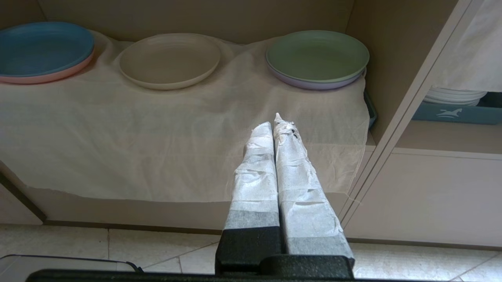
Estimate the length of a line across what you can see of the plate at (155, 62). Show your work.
Real span ≈ 19.9 cm
Opposite edges: (119, 65), (220, 58)
Span in the image = √((220 - 119)² + (65 - 58)²) = 101 px
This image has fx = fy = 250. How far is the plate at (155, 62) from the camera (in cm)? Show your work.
Distance = focal length × real span / span in the image = 250 × 19.9 / 101 = 49.3 cm
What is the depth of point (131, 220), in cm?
67.0
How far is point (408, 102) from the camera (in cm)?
39.4
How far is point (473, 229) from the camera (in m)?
0.634
